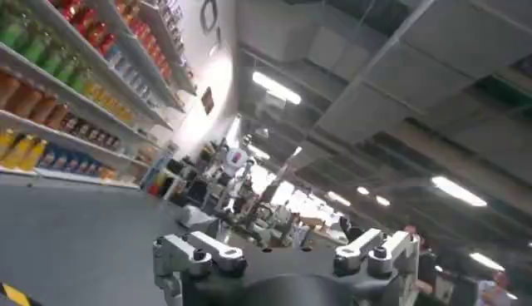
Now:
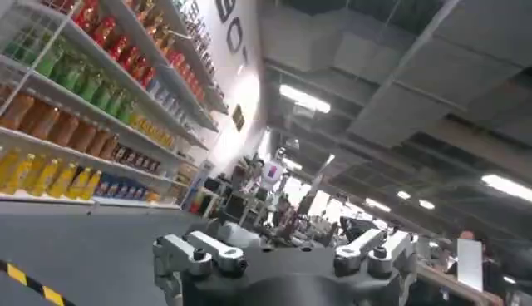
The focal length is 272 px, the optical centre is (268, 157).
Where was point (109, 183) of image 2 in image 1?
[56, 154]
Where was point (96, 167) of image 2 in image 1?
[41, 136]
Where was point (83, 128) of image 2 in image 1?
[25, 91]
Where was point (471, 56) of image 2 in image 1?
[433, 63]
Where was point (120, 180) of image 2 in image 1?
[70, 153]
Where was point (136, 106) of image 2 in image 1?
[92, 75]
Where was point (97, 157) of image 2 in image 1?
[43, 125]
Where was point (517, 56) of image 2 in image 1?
[470, 69]
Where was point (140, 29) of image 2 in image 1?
out of view
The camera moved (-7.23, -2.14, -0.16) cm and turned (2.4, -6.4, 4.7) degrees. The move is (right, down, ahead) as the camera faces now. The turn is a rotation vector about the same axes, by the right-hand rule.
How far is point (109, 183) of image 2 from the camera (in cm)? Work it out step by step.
In image 1: (56, 154)
Lens distortion: small
With the camera's turn undone = (56, 154) rotated by (-2.4, 6.4, -4.7) degrees = (102, 180)
Shift in x = 102 - 109 = -7 px, too small to triangulate
Depth by eye ≈ 255.1 cm
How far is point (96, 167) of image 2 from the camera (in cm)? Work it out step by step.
In image 1: (41, 136)
Lens distortion: small
With the camera's turn undone = (41, 136) rotated by (-2.4, 6.4, -4.7) degrees = (88, 165)
Shift in x = 88 - 96 = -8 px, too small to triangulate
Depth by eye ≈ 223.6 cm
